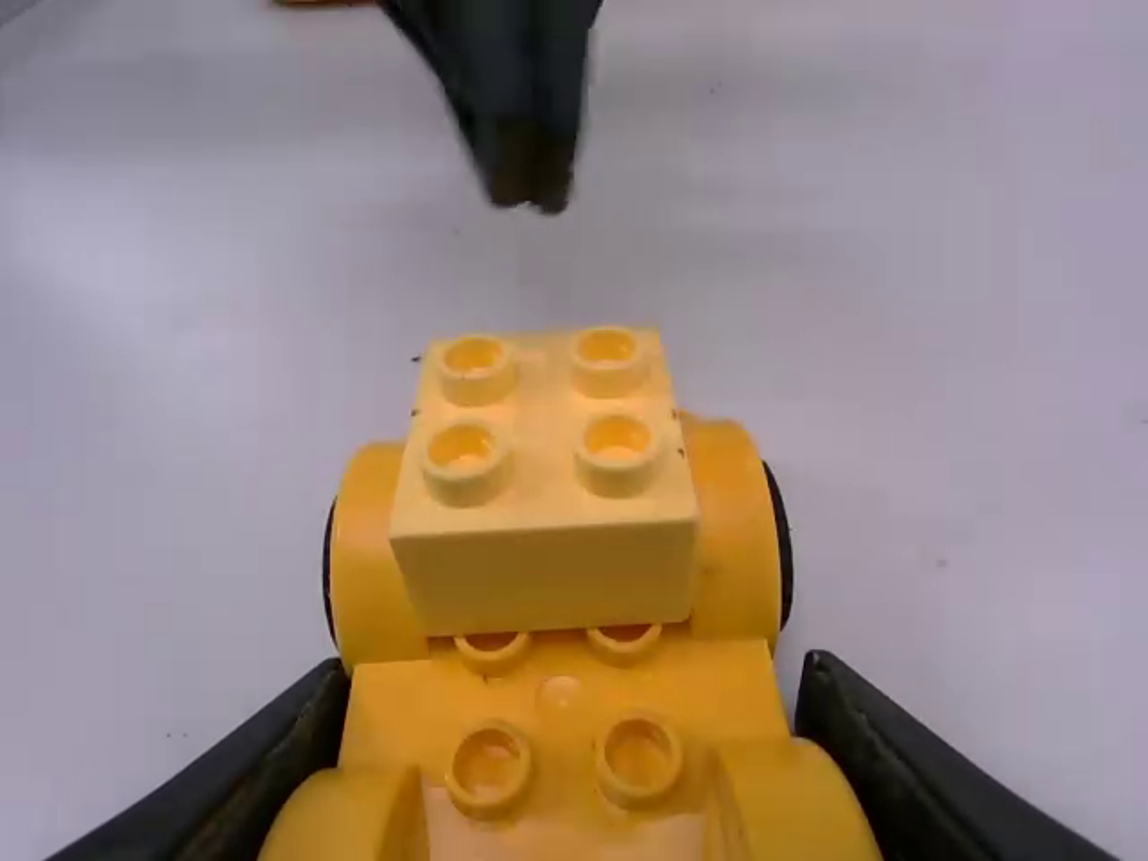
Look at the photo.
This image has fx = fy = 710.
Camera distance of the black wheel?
approximately 94mm
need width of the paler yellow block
approximately 31mm
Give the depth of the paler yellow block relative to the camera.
approximately 74mm
